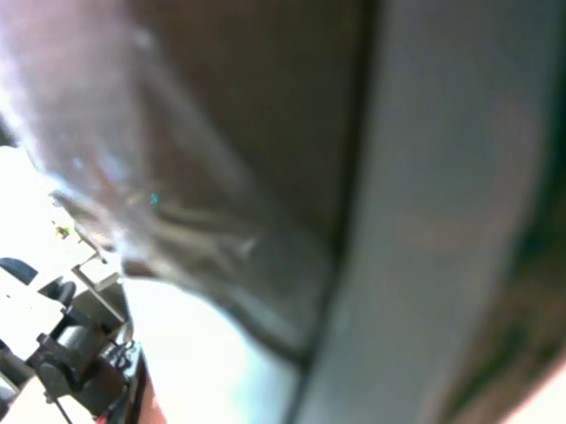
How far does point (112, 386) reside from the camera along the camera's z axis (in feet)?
1.662

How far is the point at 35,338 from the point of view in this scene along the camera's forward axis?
0.447m

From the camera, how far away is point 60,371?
0.449 meters

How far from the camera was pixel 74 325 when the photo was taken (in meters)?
0.485

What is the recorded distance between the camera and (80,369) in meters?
0.463
